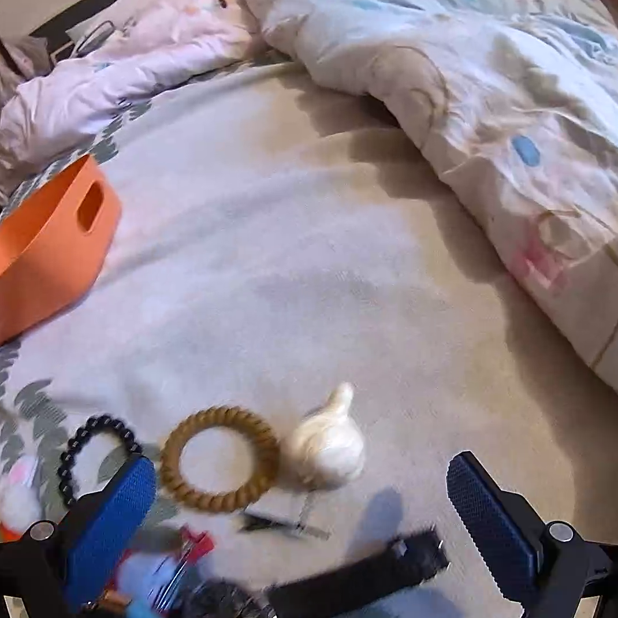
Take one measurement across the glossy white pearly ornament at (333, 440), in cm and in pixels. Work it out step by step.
True span ≈ 3.0 cm
Opposite edges: (309, 415), (362, 469)
Span in pixels = √((362 − 309)² + (469 − 415)²) = 76 px
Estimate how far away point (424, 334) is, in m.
0.163
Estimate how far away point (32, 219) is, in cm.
28.3
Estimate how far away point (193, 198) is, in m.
0.264
